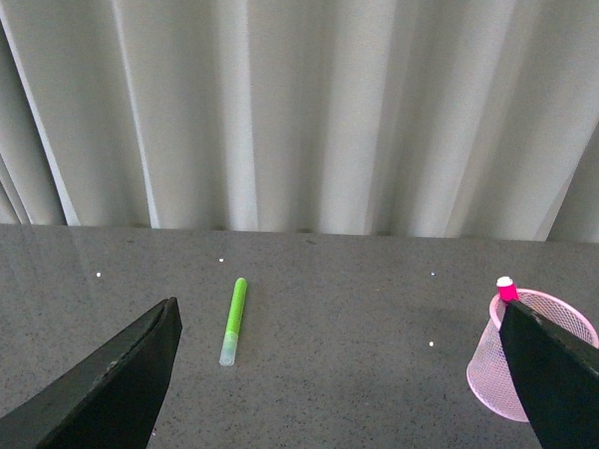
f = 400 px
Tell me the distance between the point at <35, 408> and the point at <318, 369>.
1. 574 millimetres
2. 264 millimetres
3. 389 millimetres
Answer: 3.
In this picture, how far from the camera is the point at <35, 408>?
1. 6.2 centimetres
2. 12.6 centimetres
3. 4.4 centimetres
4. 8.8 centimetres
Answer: 1.
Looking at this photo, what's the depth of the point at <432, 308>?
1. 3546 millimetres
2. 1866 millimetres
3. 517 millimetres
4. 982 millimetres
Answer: 3.
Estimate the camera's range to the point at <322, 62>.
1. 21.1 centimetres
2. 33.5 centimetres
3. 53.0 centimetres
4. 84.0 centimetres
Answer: 3.
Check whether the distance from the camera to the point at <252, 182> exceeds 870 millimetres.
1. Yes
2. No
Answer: 2.
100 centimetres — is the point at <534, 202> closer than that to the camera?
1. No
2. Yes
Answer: 2.
